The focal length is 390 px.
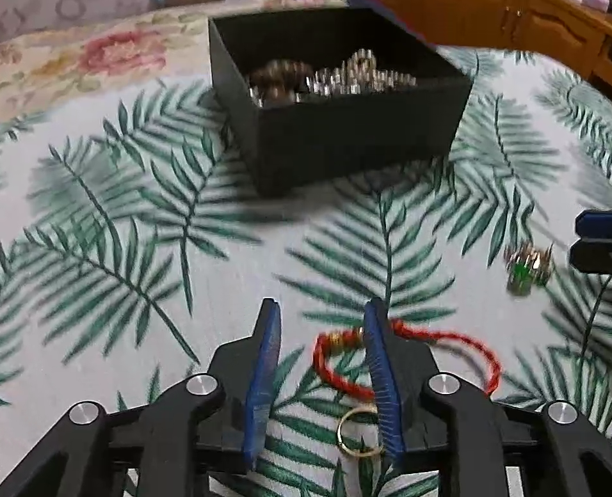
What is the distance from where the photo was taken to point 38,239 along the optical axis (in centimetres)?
17.9

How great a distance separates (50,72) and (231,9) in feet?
2.035

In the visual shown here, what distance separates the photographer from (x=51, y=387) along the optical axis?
0.440 feet

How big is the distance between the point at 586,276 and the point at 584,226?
0.035 m

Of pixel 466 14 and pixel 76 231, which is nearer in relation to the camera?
pixel 76 231

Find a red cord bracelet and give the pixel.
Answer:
(458, 342)

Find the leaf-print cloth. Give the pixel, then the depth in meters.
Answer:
(80, 225), 0.186 meters

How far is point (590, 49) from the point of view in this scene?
3.004 ft

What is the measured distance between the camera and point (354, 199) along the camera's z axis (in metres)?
0.208

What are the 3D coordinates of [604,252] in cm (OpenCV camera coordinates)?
(13.5, 0.5, 14.2)

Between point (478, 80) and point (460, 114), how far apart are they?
13.8 cm

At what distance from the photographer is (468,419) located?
0.223 feet

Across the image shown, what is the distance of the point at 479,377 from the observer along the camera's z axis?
0.150 meters

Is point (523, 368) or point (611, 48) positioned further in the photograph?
point (611, 48)

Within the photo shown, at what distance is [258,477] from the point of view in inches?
4.88

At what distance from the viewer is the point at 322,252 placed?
187mm

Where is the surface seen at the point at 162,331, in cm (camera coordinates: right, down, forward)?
(-6.1, 3.6, 15.7)

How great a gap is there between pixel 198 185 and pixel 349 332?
0.374 feet
